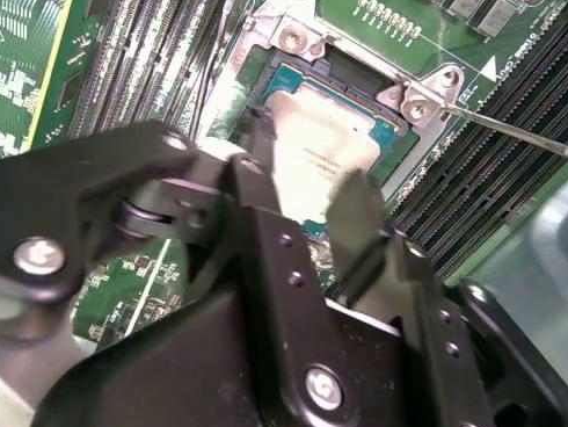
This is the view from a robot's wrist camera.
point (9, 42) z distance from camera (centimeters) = 14.5
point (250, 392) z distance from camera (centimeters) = 6.8
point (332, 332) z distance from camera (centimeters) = 7.6
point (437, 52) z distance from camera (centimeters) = 14.5
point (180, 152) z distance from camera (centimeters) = 10.5
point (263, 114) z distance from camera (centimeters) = 14.6
